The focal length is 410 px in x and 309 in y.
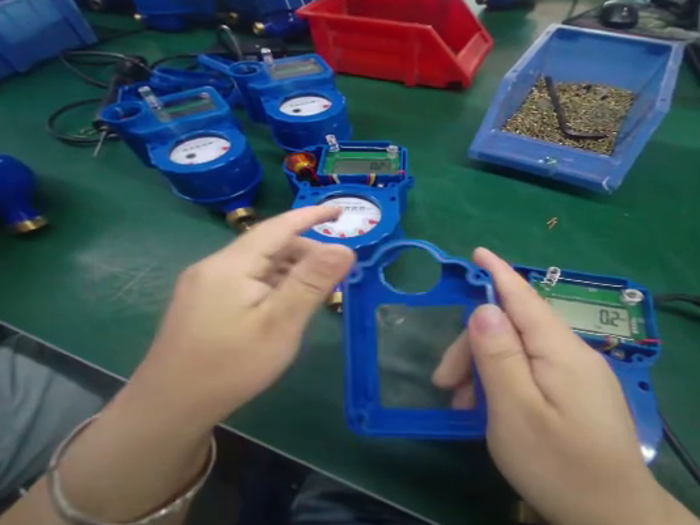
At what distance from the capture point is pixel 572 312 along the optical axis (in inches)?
9.90

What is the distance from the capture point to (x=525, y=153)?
1.346 feet

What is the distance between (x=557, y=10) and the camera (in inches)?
30.35

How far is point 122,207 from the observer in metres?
0.474

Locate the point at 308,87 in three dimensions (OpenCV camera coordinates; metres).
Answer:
(-0.046, -0.250, 0.415)

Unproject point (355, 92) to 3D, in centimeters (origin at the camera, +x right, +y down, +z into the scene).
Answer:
(0.7, -34.7, 58.8)

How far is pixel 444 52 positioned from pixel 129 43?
75.1cm

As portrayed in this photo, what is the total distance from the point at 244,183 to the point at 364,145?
0.140 meters

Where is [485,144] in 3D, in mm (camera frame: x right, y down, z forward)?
(150, -172, 423)

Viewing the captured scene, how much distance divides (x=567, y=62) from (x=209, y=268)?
581mm

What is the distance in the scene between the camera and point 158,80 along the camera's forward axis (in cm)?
52.7

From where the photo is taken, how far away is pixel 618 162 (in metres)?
0.374

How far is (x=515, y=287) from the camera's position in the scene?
0.182 meters

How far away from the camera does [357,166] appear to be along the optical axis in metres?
0.341

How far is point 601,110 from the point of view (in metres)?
0.461

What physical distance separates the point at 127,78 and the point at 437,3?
0.489 m

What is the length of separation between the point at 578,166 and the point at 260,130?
1.192 feet

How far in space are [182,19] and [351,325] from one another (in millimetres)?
893
